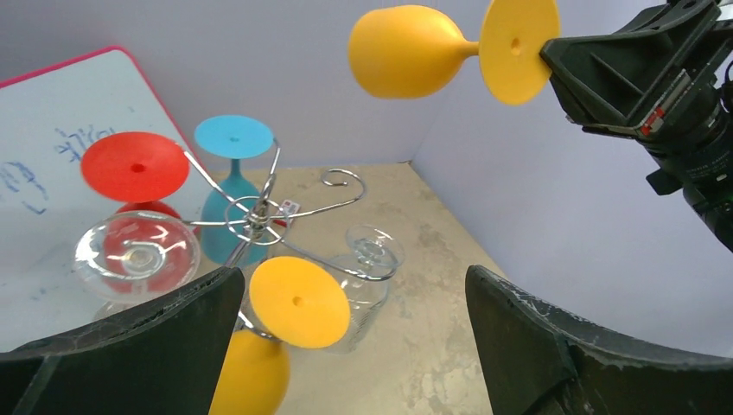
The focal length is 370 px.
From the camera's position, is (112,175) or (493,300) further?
(112,175)

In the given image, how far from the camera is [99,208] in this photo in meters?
0.491

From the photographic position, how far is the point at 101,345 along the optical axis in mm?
71

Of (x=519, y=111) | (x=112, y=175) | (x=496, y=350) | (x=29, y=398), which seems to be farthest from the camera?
(x=519, y=111)

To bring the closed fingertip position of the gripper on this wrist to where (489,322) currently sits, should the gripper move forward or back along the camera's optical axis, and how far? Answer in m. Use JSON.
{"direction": "back", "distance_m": 0.030}

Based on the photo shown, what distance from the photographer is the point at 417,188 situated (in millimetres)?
1084

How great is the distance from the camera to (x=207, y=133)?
1.204 ft

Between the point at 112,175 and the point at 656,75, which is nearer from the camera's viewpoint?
the point at 656,75

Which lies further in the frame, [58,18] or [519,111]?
[519,111]

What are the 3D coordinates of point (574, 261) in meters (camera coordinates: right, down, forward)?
(0.456, 0.113, 0.831)

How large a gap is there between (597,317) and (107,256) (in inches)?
35.36

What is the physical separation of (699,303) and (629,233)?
16.1 cm

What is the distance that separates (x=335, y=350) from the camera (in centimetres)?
61.1

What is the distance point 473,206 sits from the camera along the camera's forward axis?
104.0 cm

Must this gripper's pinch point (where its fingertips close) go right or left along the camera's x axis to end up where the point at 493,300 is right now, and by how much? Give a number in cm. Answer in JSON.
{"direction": "right", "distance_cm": 4.5}

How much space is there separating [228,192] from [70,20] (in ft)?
1.250

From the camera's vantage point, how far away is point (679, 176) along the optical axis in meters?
0.319

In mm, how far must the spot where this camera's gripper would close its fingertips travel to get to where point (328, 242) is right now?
648

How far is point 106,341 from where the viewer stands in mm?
73

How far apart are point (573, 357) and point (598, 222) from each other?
33.01 inches

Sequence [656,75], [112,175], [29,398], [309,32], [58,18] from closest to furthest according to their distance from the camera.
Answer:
[29,398] → [656,75] → [112,175] → [58,18] → [309,32]

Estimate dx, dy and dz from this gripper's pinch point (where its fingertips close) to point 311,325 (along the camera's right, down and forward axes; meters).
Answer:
(-0.032, 0.051, 0.097)

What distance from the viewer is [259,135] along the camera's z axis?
38.5 cm

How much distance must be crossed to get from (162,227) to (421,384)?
523 mm

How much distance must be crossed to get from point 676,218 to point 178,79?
0.934 m

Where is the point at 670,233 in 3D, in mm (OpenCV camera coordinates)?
(556, 41, 684)

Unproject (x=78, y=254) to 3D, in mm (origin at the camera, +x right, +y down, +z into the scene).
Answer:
(-175, 26, 219)
